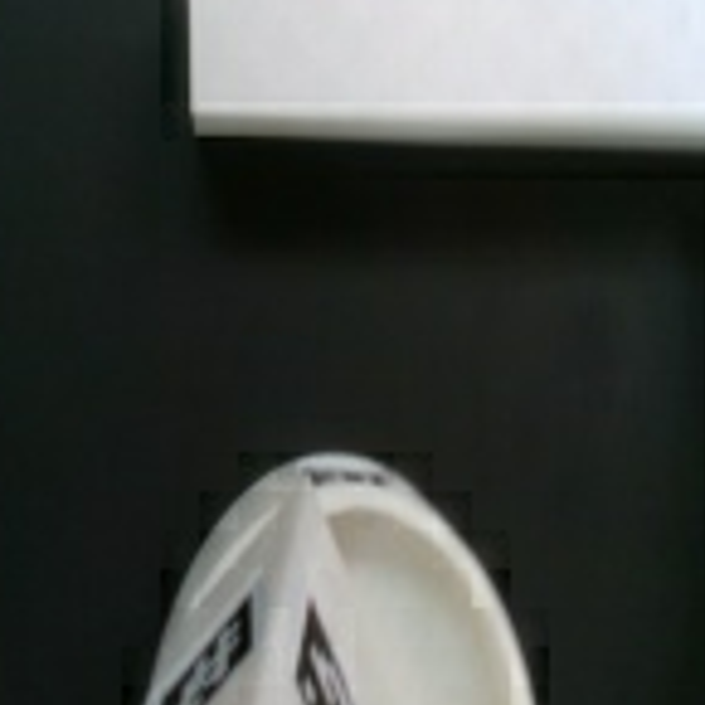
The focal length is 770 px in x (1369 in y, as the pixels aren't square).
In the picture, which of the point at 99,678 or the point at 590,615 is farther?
the point at 590,615

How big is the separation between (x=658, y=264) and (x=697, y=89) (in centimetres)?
4.0

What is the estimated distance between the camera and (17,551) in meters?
0.19

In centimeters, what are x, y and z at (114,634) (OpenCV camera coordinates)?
(-6.3, 4.2, 19.9)

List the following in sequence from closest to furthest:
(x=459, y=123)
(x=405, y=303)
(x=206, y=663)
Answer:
(x=206, y=663), (x=459, y=123), (x=405, y=303)

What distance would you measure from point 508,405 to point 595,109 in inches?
2.09

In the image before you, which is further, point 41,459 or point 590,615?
point 590,615

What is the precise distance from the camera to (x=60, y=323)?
0.636 ft

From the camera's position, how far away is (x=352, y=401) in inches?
8.22

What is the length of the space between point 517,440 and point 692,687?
0.07m

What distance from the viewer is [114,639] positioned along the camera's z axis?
7.85 inches

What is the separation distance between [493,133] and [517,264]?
0.02 metres

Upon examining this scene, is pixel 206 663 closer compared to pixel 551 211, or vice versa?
pixel 206 663

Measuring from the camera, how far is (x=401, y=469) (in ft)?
0.70

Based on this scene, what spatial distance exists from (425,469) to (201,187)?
2.93 inches

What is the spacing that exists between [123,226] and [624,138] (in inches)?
5.41

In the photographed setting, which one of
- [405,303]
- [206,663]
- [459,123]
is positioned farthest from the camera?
[405,303]

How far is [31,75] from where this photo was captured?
0.19m

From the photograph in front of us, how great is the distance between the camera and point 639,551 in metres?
0.23

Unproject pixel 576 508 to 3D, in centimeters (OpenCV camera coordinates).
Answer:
(6.4, 2.5, 22.2)

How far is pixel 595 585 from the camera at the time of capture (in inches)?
8.81

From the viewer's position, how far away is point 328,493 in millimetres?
178

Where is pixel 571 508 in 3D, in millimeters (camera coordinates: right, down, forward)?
(62, 25, 221)
